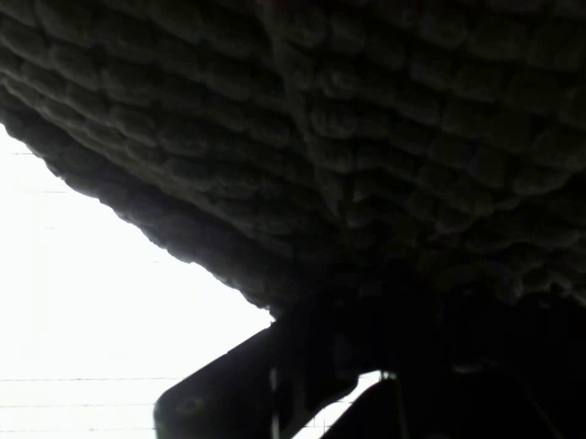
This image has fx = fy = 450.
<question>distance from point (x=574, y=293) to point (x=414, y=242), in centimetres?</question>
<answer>The straight-line distance between point (x=574, y=293) and point (x=414, y=242) is 4.9 cm.</answer>
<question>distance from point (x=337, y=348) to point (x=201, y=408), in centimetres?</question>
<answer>The straight-line distance between point (x=337, y=348) and point (x=201, y=408) is 4.5 cm.</answer>
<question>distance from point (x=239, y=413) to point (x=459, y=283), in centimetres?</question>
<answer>The straight-line distance between point (x=239, y=413) and point (x=459, y=283) is 6.9 cm.</answer>
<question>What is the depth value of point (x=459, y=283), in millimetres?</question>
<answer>In camera coordinates, point (x=459, y=283) has a depth of 121 mm.</answer>
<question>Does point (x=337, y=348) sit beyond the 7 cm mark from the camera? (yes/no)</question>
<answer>yes</answer>
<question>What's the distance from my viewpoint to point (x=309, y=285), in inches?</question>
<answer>The camera sees point (x=309, y=285) at a depth of 5.2 in.</answer>
